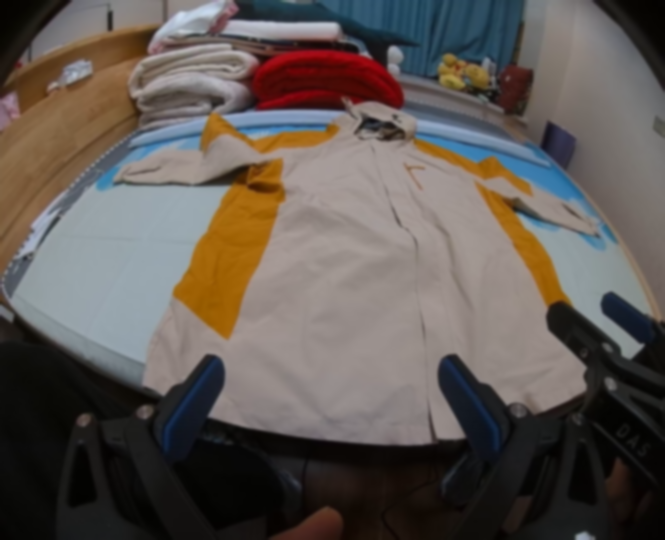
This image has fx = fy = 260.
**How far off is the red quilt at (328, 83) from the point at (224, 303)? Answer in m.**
Looks like 0.876 metres.

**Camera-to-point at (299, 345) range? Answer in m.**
0.260 metres from the camera.

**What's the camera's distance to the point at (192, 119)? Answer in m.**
I'd estimate 0.753 metres.

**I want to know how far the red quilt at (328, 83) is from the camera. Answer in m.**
That's 0.728 metres.

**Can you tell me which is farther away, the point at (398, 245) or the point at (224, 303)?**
I'd go with the point at (398, 245).

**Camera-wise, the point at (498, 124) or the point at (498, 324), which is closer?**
Should be the point at (498, 324).

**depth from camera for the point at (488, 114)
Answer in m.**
It's 1.100 metres away.

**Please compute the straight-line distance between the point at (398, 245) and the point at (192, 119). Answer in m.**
0.969 metres

